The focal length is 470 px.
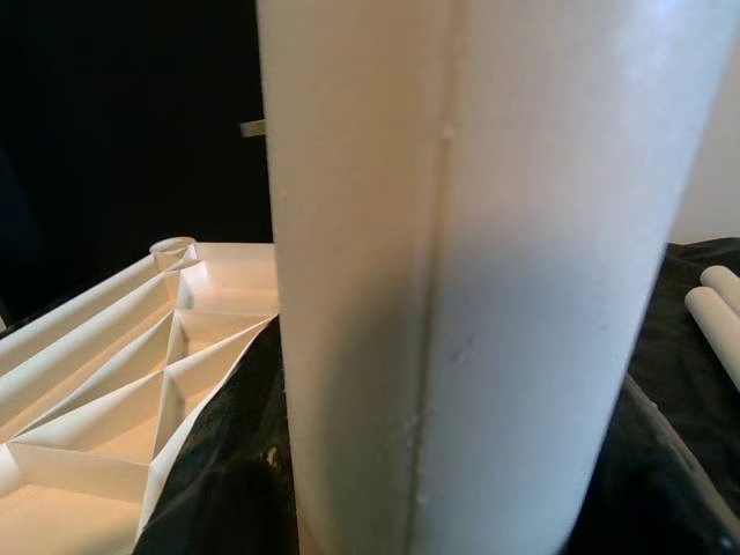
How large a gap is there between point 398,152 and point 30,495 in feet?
1.045

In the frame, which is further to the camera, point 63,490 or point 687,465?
point 63,490

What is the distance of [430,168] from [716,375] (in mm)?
382

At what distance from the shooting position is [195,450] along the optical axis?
2.39 inches

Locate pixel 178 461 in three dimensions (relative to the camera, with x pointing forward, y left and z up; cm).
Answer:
(6.1, 2.5, -2.5)

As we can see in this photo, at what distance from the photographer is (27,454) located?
274mm

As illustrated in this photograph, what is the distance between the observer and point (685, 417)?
295 mm

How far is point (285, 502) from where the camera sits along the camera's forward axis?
62 millimetres

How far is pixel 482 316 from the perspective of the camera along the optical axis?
0.170 ft

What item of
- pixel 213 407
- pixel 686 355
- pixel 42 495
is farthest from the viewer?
pixel 686 355

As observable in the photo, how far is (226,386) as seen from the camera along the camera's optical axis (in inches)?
2.72

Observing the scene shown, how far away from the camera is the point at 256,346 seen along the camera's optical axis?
75 mm

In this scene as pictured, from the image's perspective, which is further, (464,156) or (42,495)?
(42,495)

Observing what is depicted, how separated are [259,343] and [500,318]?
0.040 meters

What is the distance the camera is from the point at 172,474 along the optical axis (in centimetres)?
6.0

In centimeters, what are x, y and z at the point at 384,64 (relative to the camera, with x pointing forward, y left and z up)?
(4.4, -0.1, 1.9)

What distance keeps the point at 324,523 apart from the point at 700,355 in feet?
1.289
